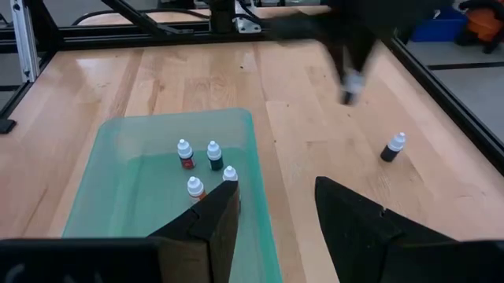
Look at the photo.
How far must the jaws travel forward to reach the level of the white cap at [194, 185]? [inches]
6.1 inches
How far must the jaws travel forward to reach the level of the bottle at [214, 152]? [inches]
7.9 inches
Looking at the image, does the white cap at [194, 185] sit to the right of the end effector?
No
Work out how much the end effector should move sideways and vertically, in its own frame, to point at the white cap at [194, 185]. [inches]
Left: 3.1 inches, then down: 3.6 inches
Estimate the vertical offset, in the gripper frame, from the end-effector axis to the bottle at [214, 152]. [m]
Down: 0.071 metres
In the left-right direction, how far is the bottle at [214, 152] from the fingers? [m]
Left: 0.061 metres
